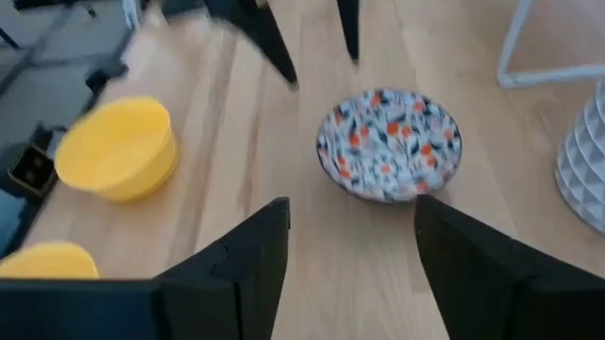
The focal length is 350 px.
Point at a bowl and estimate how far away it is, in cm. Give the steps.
Location: (389, 136)
Opposite edges: (317, 145), (460, 145)
Apparent span = 460 - 317 = 143 px
True span ≈ 12.3 cm
Distance from the camera = focal length * true span / apparent span = 350 * 12.3 / 143 = 30.1 cm
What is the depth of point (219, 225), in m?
0.327
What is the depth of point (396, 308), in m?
0.262
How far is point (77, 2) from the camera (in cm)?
66.7
